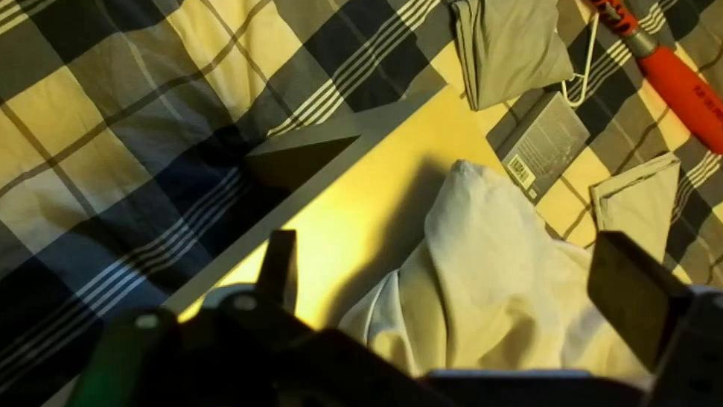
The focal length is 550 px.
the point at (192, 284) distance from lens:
0.327 meters
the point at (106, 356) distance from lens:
0.096 meters
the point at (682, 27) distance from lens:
1.049 meters
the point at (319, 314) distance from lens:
0.328 meters
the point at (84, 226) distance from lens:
0.608 meters
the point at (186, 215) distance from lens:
0.659 meters
